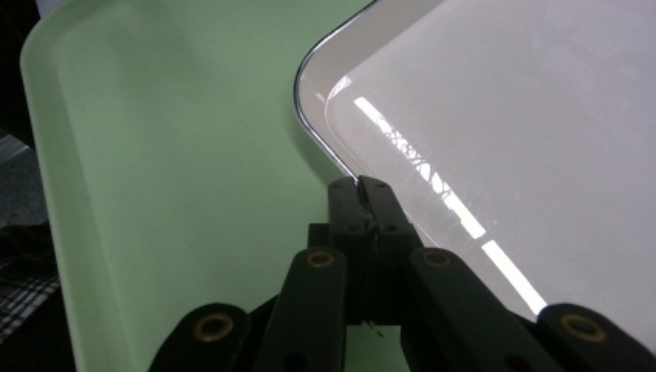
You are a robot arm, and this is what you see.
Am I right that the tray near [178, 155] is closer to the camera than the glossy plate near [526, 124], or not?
Nope.
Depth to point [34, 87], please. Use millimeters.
171 millimeters from the camera.
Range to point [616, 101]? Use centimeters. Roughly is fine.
Point [616, 101] sits about 12 centimeters away.
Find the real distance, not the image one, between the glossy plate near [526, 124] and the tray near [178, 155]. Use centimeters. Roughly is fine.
Just about 14 centimeters.
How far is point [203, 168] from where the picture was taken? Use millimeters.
144 millimeters.
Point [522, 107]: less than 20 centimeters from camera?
Yep.
